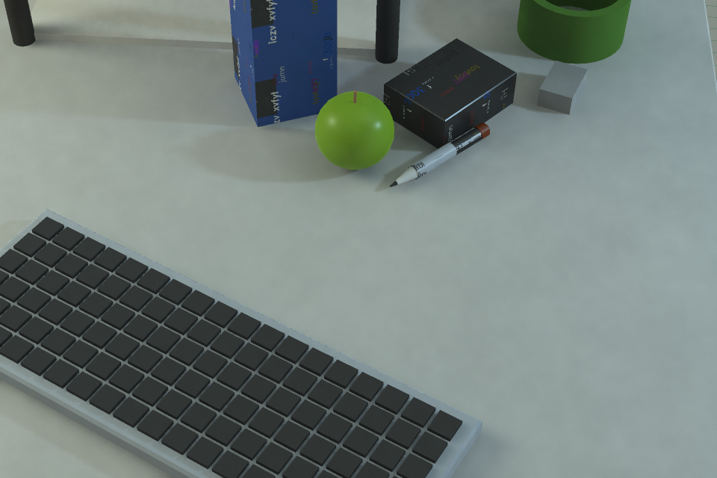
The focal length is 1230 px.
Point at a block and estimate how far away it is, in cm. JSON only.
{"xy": [562, 87], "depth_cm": 99.8}
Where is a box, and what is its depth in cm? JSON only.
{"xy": [449, 92], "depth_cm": 96.7}
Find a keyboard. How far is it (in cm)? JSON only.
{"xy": [202, 372], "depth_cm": 79.1}
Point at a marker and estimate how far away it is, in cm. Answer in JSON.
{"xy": [444, 154], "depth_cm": 94.9}
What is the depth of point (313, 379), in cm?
78.6
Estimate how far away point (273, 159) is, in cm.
95.8
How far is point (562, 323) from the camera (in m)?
0.845
